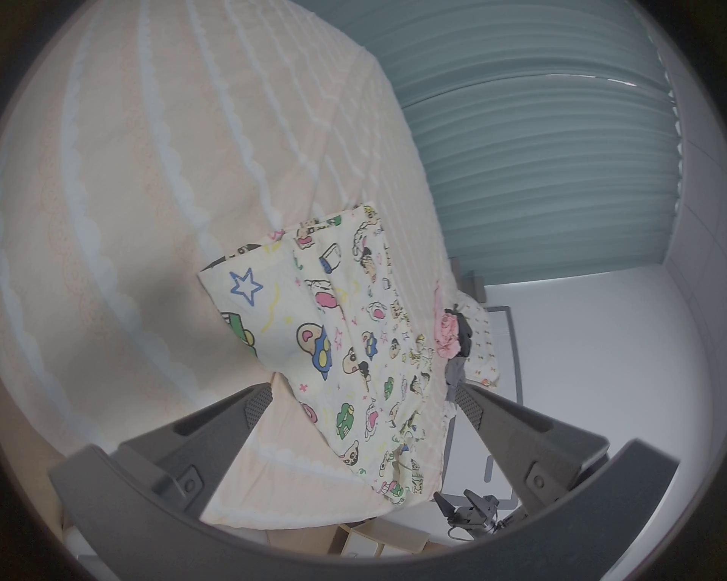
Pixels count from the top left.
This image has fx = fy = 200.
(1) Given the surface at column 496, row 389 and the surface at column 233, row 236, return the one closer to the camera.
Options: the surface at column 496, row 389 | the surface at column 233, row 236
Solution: the surface at column 233, row 236
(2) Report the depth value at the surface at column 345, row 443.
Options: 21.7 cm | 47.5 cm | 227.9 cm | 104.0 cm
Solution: 21.7 cm
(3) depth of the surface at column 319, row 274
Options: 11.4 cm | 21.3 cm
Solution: 21.3 cm
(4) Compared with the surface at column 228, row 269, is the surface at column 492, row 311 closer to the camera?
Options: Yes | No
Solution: No
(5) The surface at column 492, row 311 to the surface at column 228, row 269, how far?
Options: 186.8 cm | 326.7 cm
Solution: 186.8 cm
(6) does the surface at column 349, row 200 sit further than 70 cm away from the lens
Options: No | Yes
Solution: No
